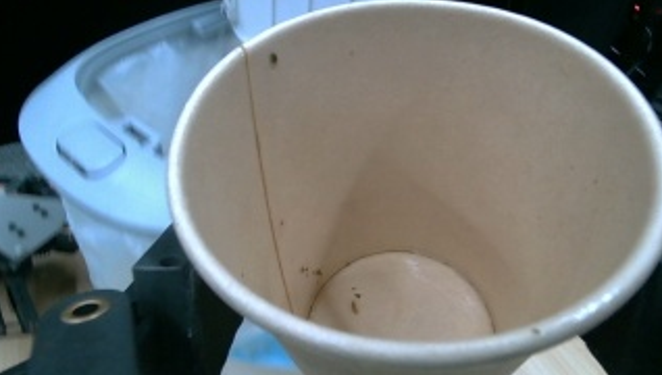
Query: Compute the depth difference, the point at (1,267) minus the point at (107,238).
Result: Roughly 16.5 centimeters.
Query: I'd like the distance from the camera to the point at (486,21).
Result: Roughly 8.7 centimeters.
Query: Can you tell how far the point at (159,94) is from the camera?
Result: Roughly 32.3 centimeters.
Query: Tell me the distance from the viewpoint to the point at (583,13).
Result: Roughly 140.2 centimeters.
Query: The point at (71,205) and the point at (615,371): which one is nearer to the camera?
Result: The point at (615,371).
Query: How much distance lies between the point at (486,21) and the point at (159,94), point to point?
Result: Roughly 28.2 centimeters.
